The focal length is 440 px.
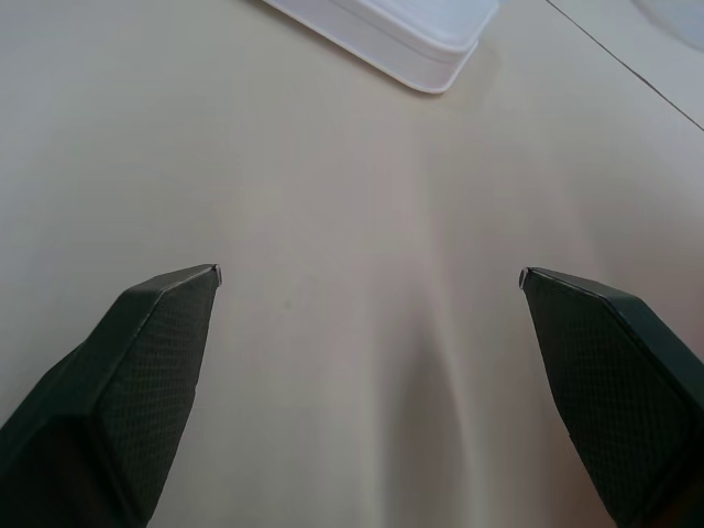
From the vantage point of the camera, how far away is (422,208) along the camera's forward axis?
0.511 ft

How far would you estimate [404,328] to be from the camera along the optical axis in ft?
0.416

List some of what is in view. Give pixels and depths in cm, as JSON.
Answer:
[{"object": "box", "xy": [396, 34], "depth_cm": 17.1}]

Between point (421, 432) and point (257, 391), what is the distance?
4.4cm

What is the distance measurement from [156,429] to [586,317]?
0.240ft

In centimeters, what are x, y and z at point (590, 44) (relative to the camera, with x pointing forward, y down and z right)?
(26.6, -13.6, 15.1)

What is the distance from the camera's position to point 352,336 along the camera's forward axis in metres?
0.122

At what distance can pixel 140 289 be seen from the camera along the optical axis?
0.072 m

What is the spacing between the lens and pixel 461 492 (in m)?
0.107

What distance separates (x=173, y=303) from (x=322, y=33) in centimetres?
15.2

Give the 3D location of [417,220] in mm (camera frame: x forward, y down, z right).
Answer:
(152, -15, 25)

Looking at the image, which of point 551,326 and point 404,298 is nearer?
point 551,326

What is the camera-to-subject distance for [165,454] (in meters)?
0.072

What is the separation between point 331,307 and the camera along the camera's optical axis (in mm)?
124

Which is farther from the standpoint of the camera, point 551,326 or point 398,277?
point 398,277

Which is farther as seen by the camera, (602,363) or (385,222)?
(385,222)

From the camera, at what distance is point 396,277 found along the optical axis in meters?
0.136
